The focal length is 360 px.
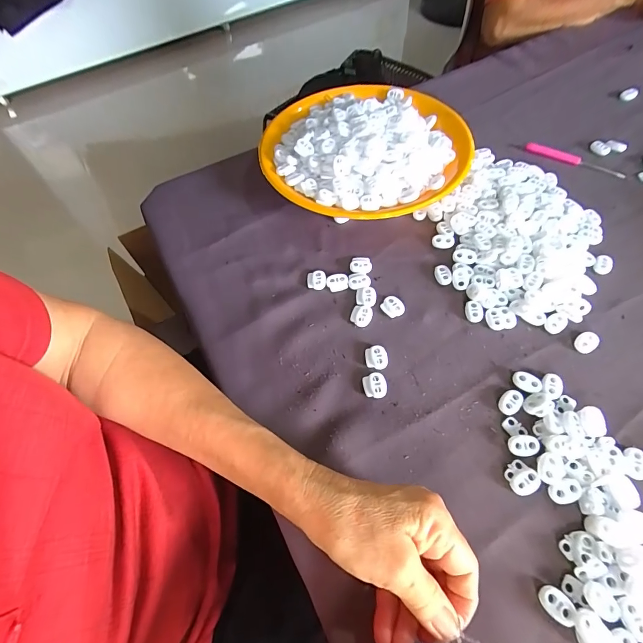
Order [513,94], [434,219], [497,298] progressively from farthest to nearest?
[513,94] → [434,219] → [497,298]

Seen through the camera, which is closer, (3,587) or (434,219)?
(3,587)

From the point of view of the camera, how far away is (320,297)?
1.178ft

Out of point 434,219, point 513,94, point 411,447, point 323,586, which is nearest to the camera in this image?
point 323,586

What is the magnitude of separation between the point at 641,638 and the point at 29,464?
368 mm

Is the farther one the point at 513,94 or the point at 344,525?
the point at 513,94

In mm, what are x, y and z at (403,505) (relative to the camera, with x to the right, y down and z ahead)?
(47, 106, 209)

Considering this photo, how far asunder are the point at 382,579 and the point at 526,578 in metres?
0.117

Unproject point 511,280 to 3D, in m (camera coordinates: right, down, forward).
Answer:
(0.183, -0.039, 0.348)

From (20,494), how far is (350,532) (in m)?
0.172

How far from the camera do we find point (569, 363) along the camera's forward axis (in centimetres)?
31.1

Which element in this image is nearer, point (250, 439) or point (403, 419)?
point (250, 439)

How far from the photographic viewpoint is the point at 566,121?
52.2 centimetres

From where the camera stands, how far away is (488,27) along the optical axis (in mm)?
684

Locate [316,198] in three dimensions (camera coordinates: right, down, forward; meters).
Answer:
(-0.005, -0.130, 0.383)

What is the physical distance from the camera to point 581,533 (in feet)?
0.806

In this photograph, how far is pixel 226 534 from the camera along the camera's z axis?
31.2 centimetres

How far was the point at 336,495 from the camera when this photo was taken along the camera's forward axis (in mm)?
207

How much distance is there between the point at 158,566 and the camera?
25.1 cm

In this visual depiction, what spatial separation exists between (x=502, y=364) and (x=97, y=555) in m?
0.326

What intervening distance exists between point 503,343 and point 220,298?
0.273m

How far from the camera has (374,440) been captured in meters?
0.286

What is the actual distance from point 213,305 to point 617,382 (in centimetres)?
36.6
